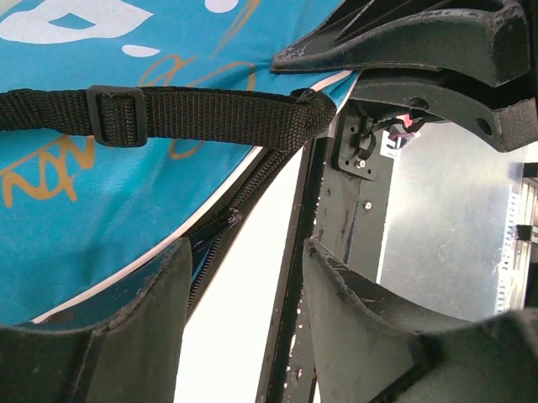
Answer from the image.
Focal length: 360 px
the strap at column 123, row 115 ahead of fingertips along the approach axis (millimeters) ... 27
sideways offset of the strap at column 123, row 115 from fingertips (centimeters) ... left 4.4
